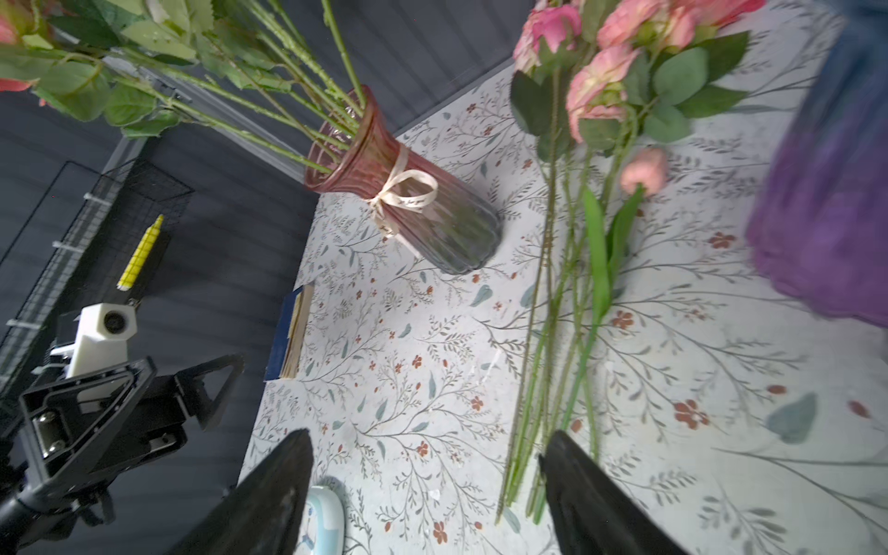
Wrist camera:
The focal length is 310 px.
### Which of the two gets the smaller horizontal pixel coordinate, the peach bloom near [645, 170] or the vase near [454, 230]?
the vase

### Which way must the camera pan, left or right, for the peach bloom to arrive at the middle of the frame?
right

